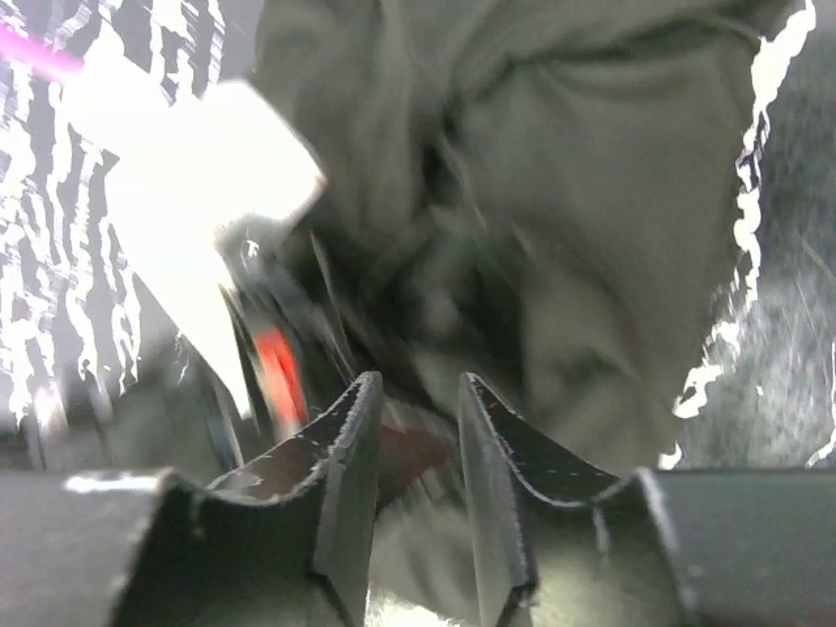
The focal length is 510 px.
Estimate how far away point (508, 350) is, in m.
0.231
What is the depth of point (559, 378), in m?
0.222
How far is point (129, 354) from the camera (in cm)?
35.3
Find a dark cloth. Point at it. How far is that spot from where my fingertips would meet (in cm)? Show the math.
Where the fingertips would meet: pixel (417, 386), depth ≈ 14.9 cm
Dark cloth: pixel (520, 222), depth ≈ 22.4 cm
Forward = object depth - fingertip depth = 22.4 - 14.9 = 7.5 cm
Right of the fingertips ≈ 4.4 cm
Down from the fingertips ≈ -6.2 cm
Straight-line distance = √(forward² + right² + down²) = √(7.5² + 4.4² + (-6.2)²) = 10.7 cm
